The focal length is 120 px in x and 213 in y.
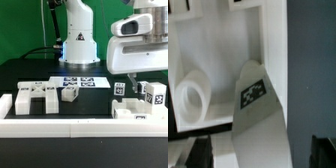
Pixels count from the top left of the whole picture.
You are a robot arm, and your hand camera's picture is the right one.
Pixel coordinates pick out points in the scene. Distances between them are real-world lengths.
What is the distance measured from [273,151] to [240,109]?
30mm

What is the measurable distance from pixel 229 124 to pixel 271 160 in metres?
0.100

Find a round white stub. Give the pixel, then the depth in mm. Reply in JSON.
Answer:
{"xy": [194, 97], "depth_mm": 146}

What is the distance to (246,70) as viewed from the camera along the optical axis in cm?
14.0

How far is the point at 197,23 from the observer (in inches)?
5.35

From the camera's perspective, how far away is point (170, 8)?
114 mm

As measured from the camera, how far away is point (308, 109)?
0.174 metres

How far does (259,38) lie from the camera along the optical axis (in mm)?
146

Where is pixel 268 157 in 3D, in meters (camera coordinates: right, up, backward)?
(0.009, -0.026, -0.072)

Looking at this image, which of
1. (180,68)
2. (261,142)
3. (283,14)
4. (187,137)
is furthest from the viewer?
(187,137)

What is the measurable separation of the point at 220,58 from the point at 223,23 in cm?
2.4

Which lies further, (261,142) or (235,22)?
(235,22)

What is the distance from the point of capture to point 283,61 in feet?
0.410

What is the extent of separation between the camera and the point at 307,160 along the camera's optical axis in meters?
0.190

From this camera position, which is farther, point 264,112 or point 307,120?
point 307,120

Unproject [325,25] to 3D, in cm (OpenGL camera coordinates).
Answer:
(9.5, 4.2, -15.5)

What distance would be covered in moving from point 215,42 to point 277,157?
0.106 m

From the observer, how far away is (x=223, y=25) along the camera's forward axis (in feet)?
0.458
